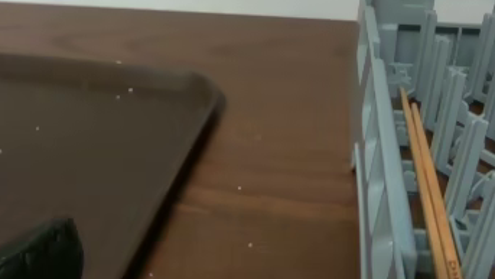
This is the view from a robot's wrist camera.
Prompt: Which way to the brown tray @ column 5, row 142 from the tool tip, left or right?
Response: left

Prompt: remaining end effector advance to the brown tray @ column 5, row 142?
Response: around 25.2 centimeters

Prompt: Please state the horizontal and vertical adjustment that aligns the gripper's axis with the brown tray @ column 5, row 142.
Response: left 24.6 centimeters / down 13.1 centimeters

